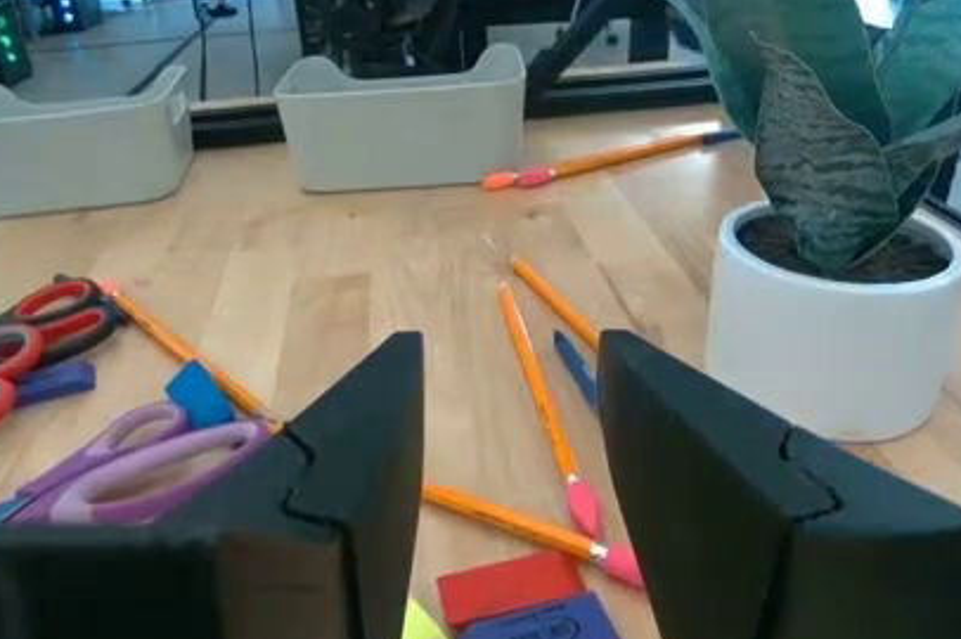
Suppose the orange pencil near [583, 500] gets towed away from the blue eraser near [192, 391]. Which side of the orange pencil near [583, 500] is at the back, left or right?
Left
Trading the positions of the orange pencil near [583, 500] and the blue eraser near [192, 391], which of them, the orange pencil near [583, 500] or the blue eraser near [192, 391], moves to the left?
The orange pencil
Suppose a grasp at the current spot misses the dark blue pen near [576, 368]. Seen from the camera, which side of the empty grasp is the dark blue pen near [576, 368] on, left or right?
Right
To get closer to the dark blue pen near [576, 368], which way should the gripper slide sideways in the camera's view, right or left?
Right
